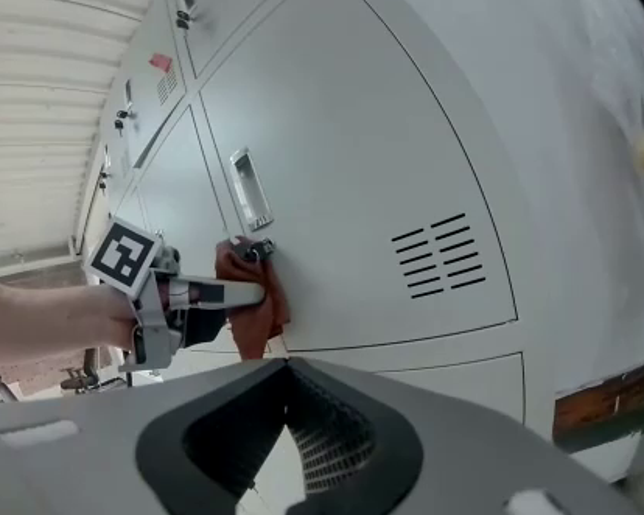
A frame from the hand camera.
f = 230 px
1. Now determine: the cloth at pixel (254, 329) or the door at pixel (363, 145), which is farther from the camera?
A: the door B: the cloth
B
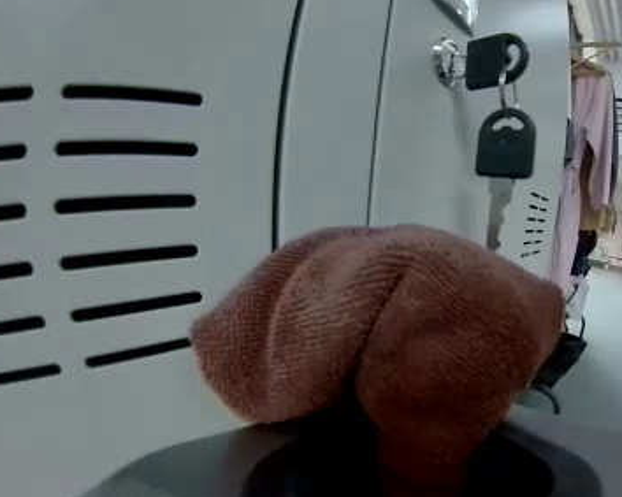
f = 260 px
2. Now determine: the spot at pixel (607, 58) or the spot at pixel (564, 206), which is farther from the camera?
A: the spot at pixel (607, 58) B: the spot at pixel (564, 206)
A
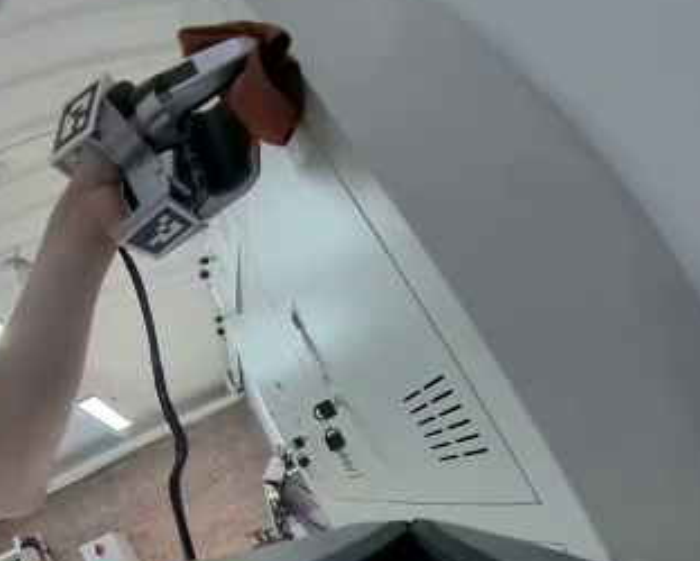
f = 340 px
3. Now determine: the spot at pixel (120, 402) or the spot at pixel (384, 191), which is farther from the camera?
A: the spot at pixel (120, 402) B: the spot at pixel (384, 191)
A
